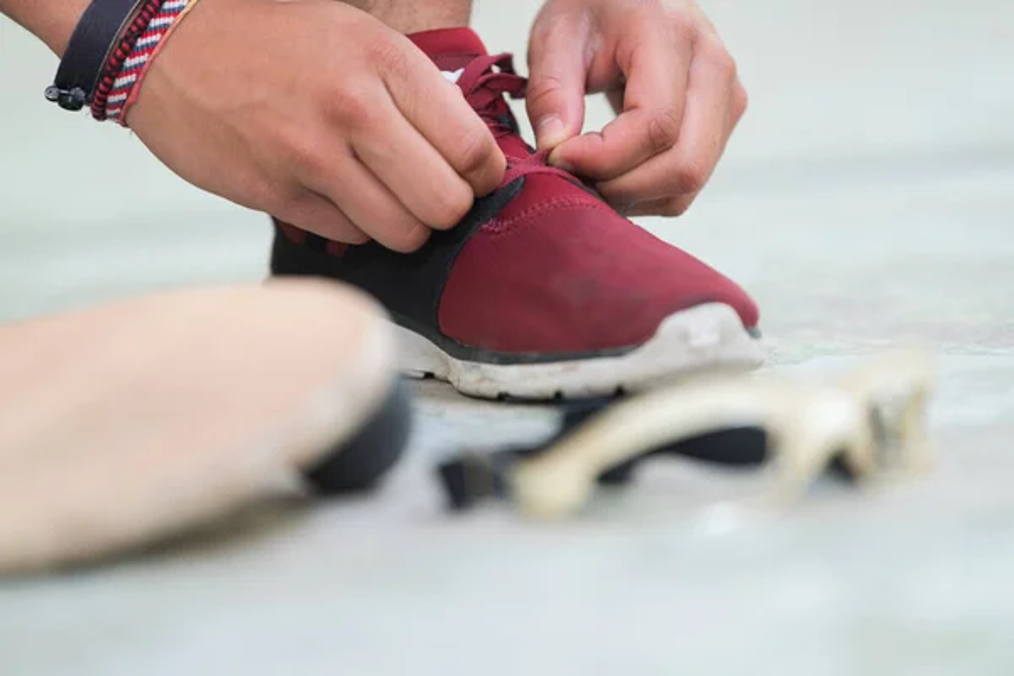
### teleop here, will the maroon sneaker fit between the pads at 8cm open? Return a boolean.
False

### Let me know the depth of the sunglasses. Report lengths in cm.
About 63.7cm.

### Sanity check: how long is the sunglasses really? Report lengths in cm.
About 15.9cm.

